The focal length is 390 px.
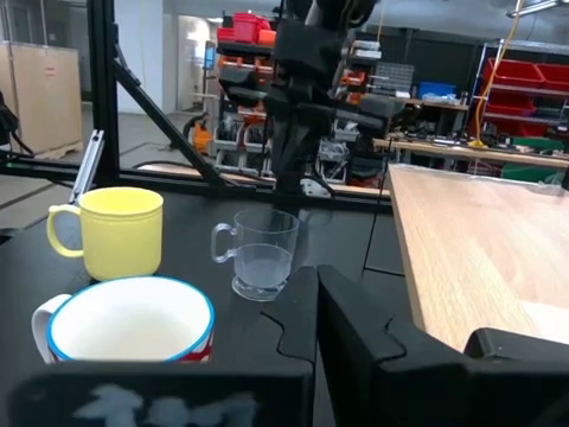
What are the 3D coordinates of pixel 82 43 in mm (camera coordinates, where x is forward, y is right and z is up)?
(4283, -2316, 1946)

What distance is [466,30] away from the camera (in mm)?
3867

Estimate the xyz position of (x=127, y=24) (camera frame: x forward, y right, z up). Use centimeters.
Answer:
(440.2, -184.4, 221.5)

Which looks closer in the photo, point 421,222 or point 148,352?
point 148,352

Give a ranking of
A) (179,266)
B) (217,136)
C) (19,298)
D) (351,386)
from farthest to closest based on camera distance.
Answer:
(217,136)
(179,266)
(19,298)
(351,386)

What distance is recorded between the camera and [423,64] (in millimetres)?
3805

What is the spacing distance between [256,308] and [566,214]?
1.023 ft

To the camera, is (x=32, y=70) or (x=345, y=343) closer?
(x=345, y=343)

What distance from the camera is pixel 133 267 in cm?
41.8

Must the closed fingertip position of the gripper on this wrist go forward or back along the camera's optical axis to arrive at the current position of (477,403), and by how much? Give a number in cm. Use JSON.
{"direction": "back", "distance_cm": 7.4}

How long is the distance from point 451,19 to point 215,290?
14.163ft

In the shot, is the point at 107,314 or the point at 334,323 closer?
the point at 334,323

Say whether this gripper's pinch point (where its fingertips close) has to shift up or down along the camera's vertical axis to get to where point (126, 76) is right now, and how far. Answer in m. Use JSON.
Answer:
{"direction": "up", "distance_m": 0.275}

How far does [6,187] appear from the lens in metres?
3.131

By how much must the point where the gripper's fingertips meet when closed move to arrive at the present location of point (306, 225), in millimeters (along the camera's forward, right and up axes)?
(562, 30, -3)

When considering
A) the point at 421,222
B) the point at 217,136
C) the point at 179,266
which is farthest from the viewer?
the point at 217,136

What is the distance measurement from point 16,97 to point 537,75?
446.4 cm

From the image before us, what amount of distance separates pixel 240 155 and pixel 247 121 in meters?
0.236

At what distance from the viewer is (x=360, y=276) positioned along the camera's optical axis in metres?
0.514

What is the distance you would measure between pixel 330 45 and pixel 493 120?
363.0 cm

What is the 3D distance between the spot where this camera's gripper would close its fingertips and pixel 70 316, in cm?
16.2

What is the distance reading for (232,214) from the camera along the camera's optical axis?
68.3cm

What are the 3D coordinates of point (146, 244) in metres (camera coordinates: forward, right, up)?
(0.418, -0.153, -0.035)

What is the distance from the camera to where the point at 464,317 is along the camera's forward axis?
0.170m

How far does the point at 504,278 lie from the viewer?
0.696ft

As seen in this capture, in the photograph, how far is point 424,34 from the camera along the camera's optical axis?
12.203 ft
